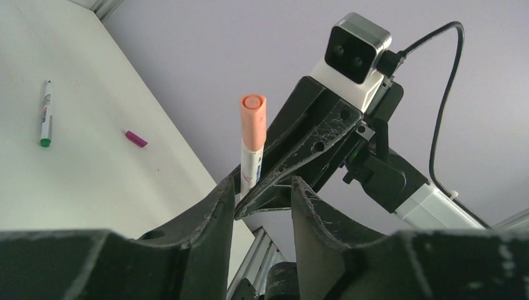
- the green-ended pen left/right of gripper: Left.
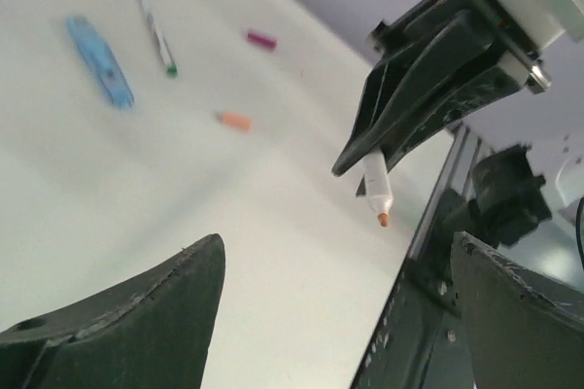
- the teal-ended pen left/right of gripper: Left.
